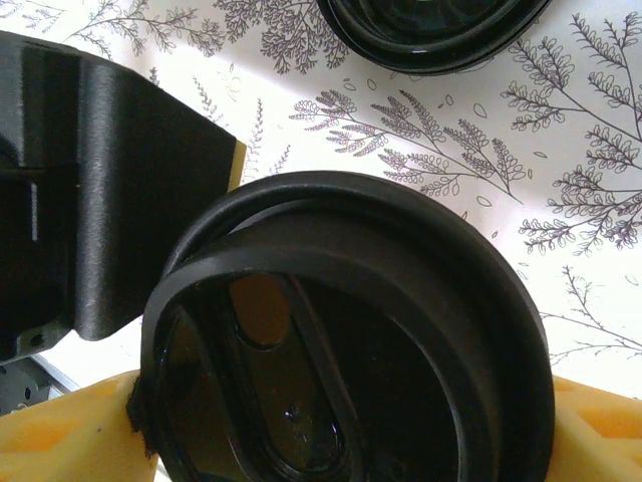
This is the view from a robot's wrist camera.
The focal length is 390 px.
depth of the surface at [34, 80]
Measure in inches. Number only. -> 2.6
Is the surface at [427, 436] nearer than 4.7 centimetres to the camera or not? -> no
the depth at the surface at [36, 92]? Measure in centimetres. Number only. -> 6.6
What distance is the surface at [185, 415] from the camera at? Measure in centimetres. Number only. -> 8.5
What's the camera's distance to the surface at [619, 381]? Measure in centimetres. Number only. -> 15.5
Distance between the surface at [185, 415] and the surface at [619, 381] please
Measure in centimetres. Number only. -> 16.5
